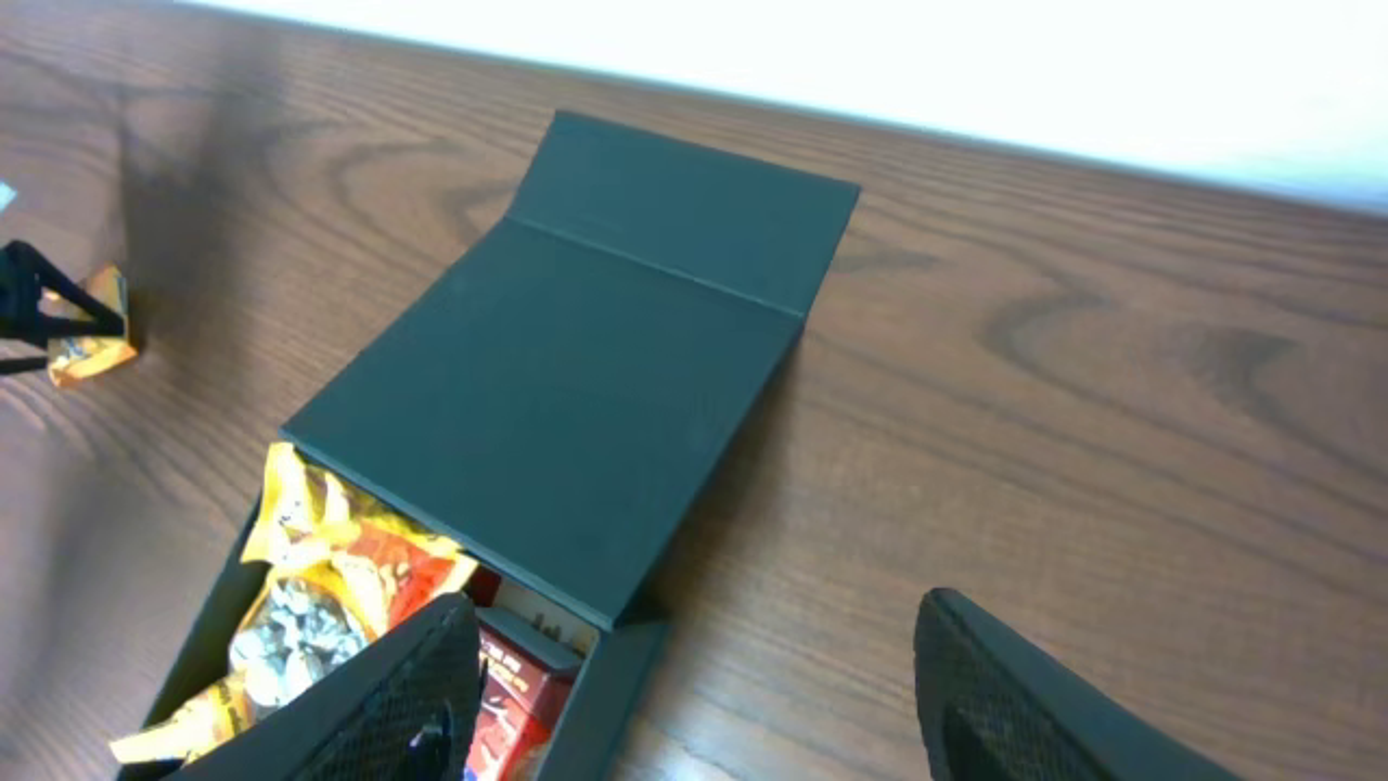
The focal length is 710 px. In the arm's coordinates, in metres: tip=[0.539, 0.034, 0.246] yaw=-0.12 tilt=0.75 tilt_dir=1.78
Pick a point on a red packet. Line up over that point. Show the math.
Red packet: at (510, 673)
Going straight down, the gripper lands at: (844, 605)
Error right in the picture ≈ -0.129 m
Error up in the picture ≈ -0.028 m
Picture right, in the arm's axes = (cos(yaw), sin(yaw)) = (cos(-0.12), sin(-0.12)) = (0.993, -0.120)
Picture up, in the arm's axes = (-sin(yaw), cos(yaw)) = (0.120, 0.993)
Move = error right · picture right + error up · picture up = -0.129 · (0.993, -0.120) + (-0.028) · (0.120, 0.993) = (-0.131, -0.012) m
Goal = tip + move = (0.539, 0.034) + (-0.131, -0.012) = (0.408, 0.022) m
Length of the move = √((-0.131)² + (-0.012)²) = 0.132 m
Lined up already (within 0.02 m)? 0.132 ≥ 0.02, so no
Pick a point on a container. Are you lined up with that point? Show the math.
Container: at (567, 391)
Going straight down, the gripper lands at: (844, 605)
Error right in the picture ≈ -0.125 m
Error up in the picture ≈ 0.099 m
Picture right, in the arm's axes = (cos(yaw), sin(yaw)) = (cos(-0.12), sin(-0.12)) = (0.993, -0.120)
Picture up, in the arm's axes = (-sin(yaw), cos(yaw)) = (0.120, 0.993)
Move = error right · picture right + error up · picture up = -0.125 · (0.993, -0.120) + 0.099 · (0.120, 0.993) = (-0.112, 0.113) m
Goal = tip + move = (0.539, 0.034) + (-0.112, 0.113) = (0.427, 0.147) m
Length of the move = √((-0.112)² + 0.113²) = 0.159 m
Lined up (within 0.02 m)? 0.159 ≥ 0.02, so no
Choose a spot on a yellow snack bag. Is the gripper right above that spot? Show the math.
Yellow snack bag: at (304, 608)
Going straight down, the gripper lands at: (844, 605)
Error right in the picture ≈ -0.250 m
Error up in the picture ≈ -0.006 m
Picture right, in the arm's axes = (cos(yaw), sin(yaw)) = (cos(-0.12), sin(-0.12)) = (0.993, -0.120)
Picture up, in the arm's axes = (-sin(yaw), cos(yaw)) = (0.120, 0.993)
Move = error right · picture right + error up · picture up = -0.250 · (0.993, -0.120) + (-0.006) · (0.120, 0.993) = (-0.249, 0.024) m
Goal = tip + move = (0.539, 0.034) + (-0.249, 0.024) = (0.290, 0.058) m
Length of the move = √((-0.249)² + 0.024²) = 0.250 m
Lined up (within 0.02 m)? 0.250 ≥ 0.02, so no
